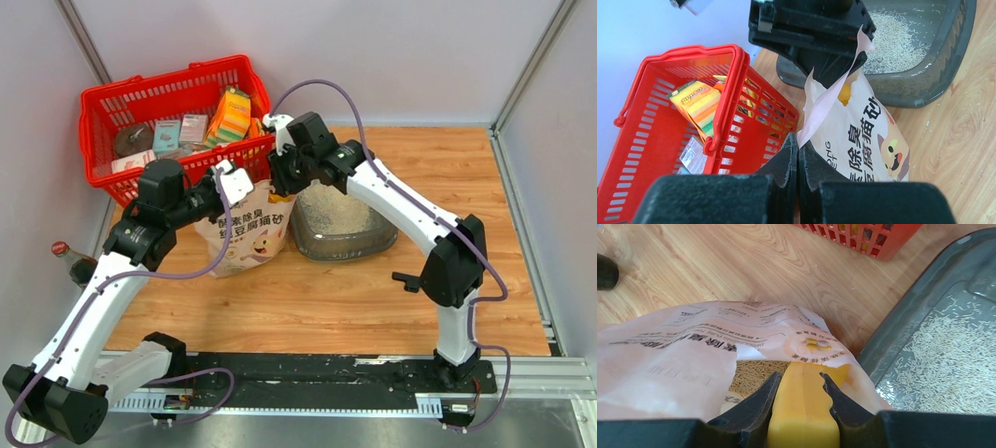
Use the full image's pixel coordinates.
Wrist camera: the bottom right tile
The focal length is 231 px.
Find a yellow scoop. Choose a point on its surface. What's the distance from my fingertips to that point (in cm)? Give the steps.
Where the fingertips would meet: at (790, 379), depth ≈ 14.9 cm
Yellow scoop: at (804, 433), depth ≈ 7.2 cm
Forward = object depth - fingertip depth = 7.2 - 14.9 = -7.7 cm
Right of the fingertips ≈ 0.8 cm
Down from the fingertips ≈ 0.8 cm
Total distance = √(forward² + right² + down²) = √((-7.7)² + 0.8² + 0.8²) = 7.8 cm
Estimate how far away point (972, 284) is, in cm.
22.6
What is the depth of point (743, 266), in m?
0.363
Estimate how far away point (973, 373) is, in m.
0.291
